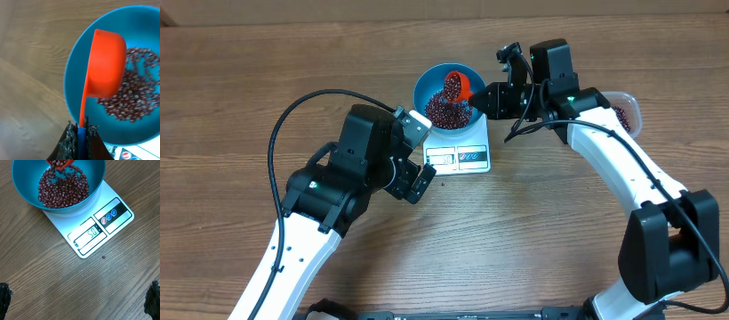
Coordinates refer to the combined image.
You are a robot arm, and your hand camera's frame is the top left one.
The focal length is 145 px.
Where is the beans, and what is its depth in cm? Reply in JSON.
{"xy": [139, 96], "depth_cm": 20.5}
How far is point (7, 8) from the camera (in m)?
0.747
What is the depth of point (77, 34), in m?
0.388
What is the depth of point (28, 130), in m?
0.442
